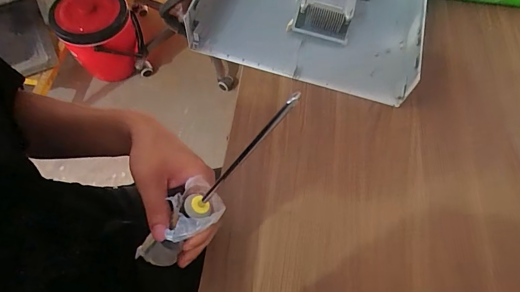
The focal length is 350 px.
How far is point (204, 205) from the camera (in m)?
0.271
